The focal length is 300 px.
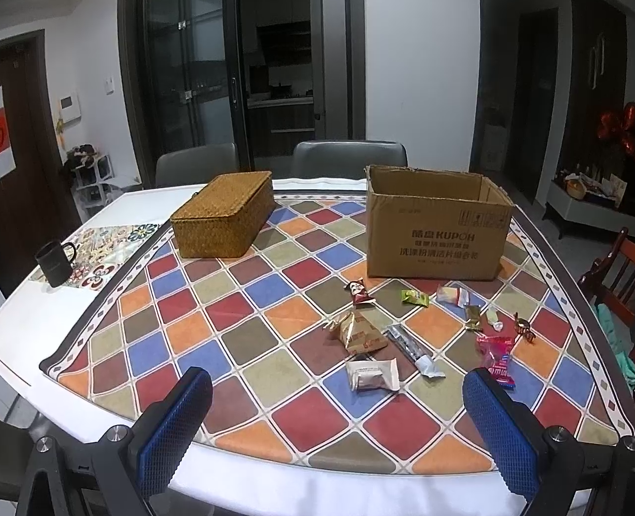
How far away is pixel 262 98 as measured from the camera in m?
3.502

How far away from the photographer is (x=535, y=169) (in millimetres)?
2396

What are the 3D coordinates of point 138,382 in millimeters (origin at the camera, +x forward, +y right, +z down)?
(352, -258, 170)

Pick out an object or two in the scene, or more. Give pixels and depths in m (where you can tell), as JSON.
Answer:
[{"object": "green packet", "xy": [415, 297], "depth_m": 0.443}, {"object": "closed woven basket", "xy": [225, 219], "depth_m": 0.545}, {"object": "gold triangular packet", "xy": [359, 335], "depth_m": 0.367}, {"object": "open cardboard box", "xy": [435, 229], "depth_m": 0.437}, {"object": "white packet", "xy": [373, 376], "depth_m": 0.319}, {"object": "black mug", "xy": [55, 264]}]

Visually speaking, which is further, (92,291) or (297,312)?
(92,291)

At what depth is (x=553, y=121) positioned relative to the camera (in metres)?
1.947

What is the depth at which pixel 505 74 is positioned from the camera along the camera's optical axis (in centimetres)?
266.5

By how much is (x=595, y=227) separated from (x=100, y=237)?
3360mm

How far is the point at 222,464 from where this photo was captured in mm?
261

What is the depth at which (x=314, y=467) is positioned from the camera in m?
0.258

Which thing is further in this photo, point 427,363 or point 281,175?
point 281,175

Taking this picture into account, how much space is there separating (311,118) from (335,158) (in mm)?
2722

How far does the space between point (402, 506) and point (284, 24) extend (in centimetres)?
407.1

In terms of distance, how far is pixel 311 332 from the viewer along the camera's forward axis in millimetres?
417

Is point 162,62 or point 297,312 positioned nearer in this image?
point 297,312

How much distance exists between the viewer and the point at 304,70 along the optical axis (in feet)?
10.661

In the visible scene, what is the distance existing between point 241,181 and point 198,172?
48.5cm

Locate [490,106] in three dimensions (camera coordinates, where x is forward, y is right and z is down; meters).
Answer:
(2.981, 2.076, -1.930)
